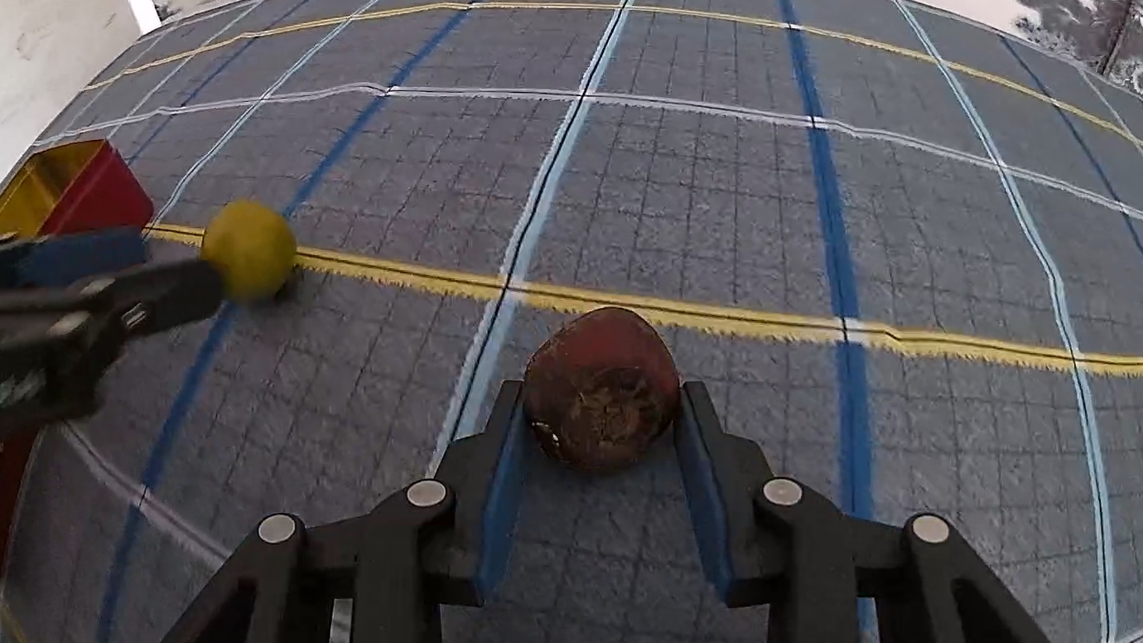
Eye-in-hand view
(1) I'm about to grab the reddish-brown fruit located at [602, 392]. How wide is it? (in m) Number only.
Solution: 0.035
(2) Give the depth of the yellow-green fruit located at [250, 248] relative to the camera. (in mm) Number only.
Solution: 135
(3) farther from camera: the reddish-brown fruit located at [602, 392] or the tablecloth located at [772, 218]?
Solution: tablecloth
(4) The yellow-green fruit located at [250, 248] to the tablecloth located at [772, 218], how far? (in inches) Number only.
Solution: 6.9
